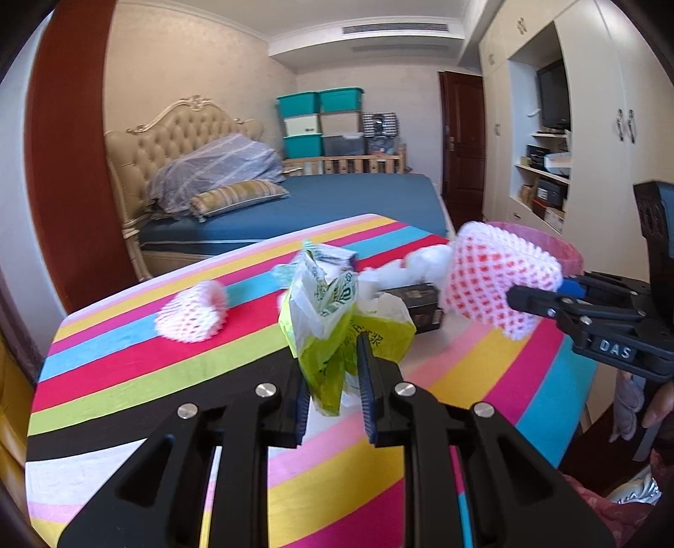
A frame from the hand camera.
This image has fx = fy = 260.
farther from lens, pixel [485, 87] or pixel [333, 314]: pixel [485, 87]
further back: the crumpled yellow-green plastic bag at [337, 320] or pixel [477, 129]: pixel [477, 129]
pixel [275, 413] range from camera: 2.7 in
